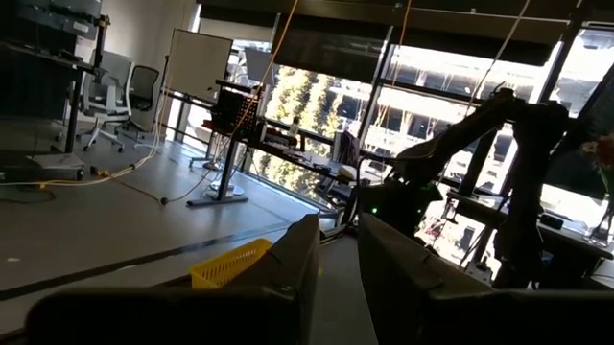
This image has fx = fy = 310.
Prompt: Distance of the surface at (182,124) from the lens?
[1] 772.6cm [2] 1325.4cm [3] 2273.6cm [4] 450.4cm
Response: 4

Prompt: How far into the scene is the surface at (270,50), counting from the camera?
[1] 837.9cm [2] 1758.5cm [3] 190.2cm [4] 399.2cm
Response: 4

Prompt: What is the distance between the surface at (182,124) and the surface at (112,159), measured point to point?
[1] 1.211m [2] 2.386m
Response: 1

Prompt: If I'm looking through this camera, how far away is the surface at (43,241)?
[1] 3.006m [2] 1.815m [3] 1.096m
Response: 2

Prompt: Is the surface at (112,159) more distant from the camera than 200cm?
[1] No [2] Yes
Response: 2

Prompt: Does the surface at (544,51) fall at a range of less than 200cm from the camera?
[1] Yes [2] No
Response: 2

